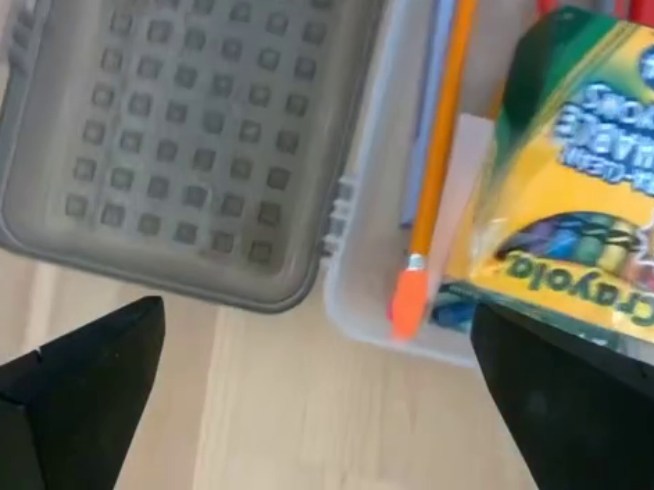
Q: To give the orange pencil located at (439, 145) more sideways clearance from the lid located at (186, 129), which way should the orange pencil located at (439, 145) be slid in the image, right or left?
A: right
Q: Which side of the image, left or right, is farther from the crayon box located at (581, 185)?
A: left
